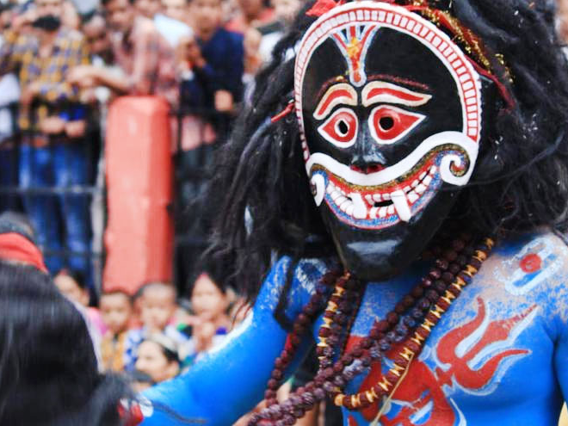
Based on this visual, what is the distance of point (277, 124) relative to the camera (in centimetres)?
539

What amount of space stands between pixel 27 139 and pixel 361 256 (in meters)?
11.2

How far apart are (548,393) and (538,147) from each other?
0.53 m

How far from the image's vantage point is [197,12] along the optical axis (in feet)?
47.7

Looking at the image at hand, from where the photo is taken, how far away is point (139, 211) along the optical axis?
14.8m

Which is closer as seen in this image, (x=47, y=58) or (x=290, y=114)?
(x=290, y=114)

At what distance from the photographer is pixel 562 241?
4.88m

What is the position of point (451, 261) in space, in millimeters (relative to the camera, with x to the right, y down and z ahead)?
(357, 103, 4896)

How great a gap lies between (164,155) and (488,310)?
1024cm

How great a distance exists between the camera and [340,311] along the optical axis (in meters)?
5.00

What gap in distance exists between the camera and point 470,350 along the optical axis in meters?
4.70

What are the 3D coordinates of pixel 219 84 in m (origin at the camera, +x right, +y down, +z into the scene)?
(-0.40, -0.80, 14.39)

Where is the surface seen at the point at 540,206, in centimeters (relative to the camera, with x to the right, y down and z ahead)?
(55, -1, 495)

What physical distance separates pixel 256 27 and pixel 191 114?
1.11 metres

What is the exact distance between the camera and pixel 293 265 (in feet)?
17.3

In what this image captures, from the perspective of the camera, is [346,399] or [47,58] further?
[47,58]

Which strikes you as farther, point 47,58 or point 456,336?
point 47,58

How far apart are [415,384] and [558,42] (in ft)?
3.03

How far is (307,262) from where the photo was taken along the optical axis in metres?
5.30

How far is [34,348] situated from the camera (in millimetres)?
3590

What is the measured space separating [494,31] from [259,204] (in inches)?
34.0
